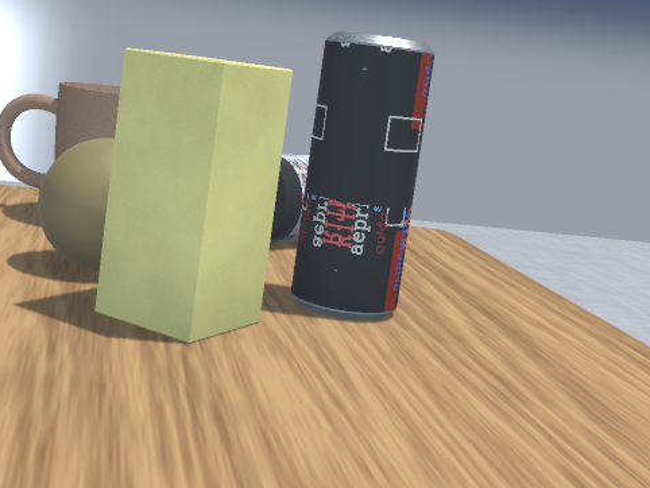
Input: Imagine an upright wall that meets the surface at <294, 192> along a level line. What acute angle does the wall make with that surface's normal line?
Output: 71 degrees
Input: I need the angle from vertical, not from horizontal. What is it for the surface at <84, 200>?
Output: 12 degrees
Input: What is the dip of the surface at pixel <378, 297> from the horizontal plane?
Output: 90 degrees
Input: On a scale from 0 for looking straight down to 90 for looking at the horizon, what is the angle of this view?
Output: 79 degrees
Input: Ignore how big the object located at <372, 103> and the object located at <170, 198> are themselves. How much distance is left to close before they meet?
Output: 3.6 cm
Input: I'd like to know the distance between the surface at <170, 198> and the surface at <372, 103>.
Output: 10.9 cm
